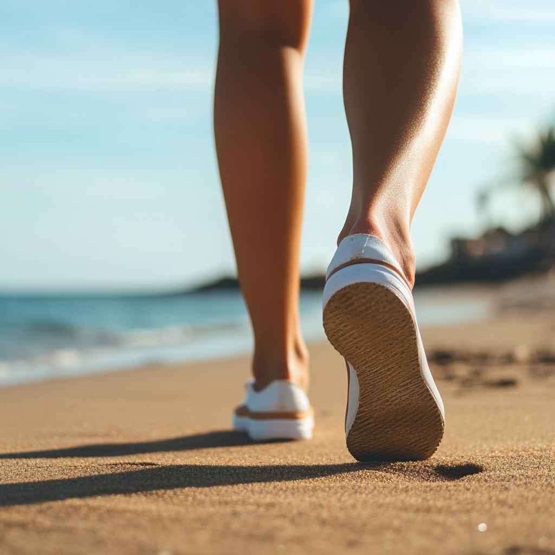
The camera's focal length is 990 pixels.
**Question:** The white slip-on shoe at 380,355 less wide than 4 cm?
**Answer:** No

